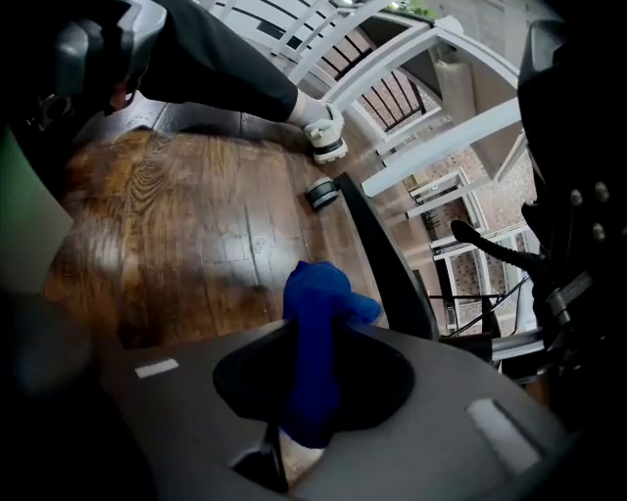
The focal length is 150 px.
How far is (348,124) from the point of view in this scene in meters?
0.861

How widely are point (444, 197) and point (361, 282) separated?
101.9 cm

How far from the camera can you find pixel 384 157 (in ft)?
3.959

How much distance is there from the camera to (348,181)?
10.34 inches

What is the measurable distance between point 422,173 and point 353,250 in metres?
1.911

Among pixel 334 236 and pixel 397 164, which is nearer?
pixel 334 236

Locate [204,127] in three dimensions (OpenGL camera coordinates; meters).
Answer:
(-0.209, 0.224, -0.192)

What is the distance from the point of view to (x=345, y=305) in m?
0.100

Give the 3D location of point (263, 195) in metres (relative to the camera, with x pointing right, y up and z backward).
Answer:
(-0.092, 0.090, -0.243)

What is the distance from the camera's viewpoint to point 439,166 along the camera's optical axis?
180.0cm

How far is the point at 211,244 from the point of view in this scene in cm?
16.7

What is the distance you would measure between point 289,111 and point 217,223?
260mm

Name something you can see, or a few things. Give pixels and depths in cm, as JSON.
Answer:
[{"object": "shoe", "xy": [323, 132], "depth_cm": 30.3}]

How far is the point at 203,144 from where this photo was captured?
0.186 meters

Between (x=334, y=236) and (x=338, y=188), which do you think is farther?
(x=334, y=236)

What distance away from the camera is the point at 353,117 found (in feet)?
3.684

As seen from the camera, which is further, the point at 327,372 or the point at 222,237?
the point at 222,237

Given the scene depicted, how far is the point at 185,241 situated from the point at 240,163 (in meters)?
0.166
